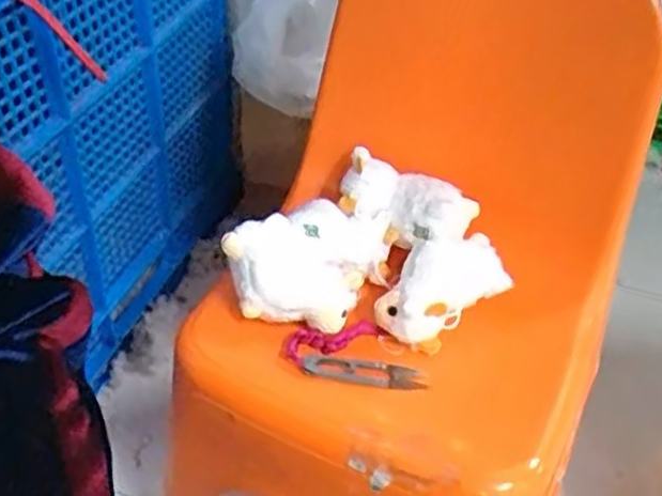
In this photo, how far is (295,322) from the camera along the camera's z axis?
632mm

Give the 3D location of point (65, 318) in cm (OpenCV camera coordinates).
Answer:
(-13.2, 3.5, 36.8)

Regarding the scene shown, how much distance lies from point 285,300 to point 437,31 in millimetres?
408

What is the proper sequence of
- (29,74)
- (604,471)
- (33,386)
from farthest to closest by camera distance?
(604,471) → (29,74) → (33,386)

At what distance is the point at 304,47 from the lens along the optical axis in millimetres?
913

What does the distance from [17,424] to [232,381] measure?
10.88 inches

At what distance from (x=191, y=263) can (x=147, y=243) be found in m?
0.091

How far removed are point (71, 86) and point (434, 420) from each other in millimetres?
480

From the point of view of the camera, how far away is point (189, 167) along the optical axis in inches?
41.96

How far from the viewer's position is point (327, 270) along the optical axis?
0.653 metres

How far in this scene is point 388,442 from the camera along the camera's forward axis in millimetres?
564

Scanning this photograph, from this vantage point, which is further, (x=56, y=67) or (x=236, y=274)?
(x=56, y=67)

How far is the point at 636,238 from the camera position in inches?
59.36

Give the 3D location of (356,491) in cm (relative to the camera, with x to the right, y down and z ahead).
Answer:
(1.9, 18.5, 56.9)

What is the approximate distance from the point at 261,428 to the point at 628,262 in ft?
3.881

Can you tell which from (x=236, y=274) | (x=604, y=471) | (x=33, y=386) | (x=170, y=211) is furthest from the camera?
(x=170, y=211)

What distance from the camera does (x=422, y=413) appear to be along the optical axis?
23.30 inches

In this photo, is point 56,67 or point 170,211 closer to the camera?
point 56,67

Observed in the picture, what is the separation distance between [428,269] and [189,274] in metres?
0.561

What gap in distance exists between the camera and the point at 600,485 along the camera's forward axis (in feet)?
2.955

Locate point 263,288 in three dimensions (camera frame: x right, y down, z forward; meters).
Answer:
(-0.056, 0.033, 0.618)

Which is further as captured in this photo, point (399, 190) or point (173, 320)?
point (173, 320)

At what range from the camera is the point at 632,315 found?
3.830ft
